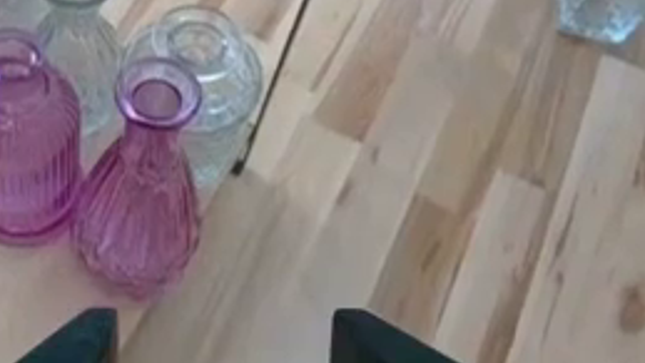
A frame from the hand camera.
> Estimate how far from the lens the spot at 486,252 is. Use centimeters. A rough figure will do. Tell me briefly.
The z-distance from the camera to the spot at 486,252 is 55 cm.
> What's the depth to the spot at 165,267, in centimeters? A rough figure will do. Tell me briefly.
The camera is separated from the spot at 165,267 by 40 cm.
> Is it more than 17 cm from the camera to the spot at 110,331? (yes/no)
No
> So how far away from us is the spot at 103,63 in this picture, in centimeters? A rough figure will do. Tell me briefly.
The depth of the spot at 103,63 is 40 cm.
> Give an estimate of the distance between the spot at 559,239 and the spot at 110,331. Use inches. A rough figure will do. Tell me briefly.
The spot at 110,331 lies at a distance from the spot at 559,239 of about 20 in.
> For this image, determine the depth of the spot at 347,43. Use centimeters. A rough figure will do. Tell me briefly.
The spot at 347,43 appears at a camera distance of 60 cm.
